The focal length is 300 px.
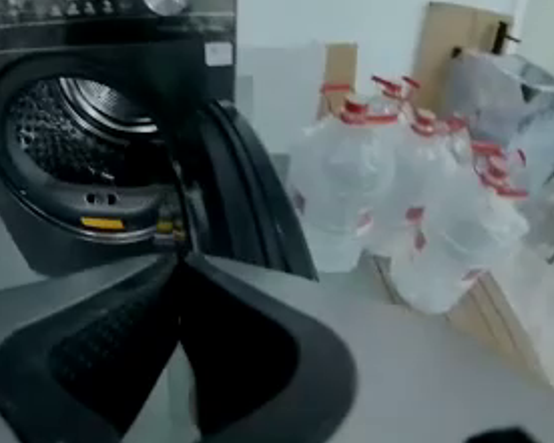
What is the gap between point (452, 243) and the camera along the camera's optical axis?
2.921ft

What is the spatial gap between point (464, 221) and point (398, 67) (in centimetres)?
95.0

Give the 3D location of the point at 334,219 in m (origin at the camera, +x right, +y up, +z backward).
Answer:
(0.159, 0.003, -0.894)

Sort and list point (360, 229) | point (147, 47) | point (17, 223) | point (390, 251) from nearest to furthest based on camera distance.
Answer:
point (147, 47) → point (17, 223) → point (360, 229) → point (390, 251)

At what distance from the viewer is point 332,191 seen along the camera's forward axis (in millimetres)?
835

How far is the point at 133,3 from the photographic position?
305 millimetres

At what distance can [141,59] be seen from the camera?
372 millimetres

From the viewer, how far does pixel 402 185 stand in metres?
0.994

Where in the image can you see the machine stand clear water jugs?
(408,179)

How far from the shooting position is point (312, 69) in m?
1.132

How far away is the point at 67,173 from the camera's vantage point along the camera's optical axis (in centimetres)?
63.4

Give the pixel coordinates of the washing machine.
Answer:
[85,127]

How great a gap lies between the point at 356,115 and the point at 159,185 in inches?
20.39

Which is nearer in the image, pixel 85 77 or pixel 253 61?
pixel 85 77

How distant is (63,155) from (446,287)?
1.165 m

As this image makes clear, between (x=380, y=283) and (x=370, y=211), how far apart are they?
314 millimetres

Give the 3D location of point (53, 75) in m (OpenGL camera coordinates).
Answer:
(-0.362, 0.218, -0.362)

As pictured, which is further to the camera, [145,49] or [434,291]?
[434,291]

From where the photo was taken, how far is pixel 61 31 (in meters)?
0.304
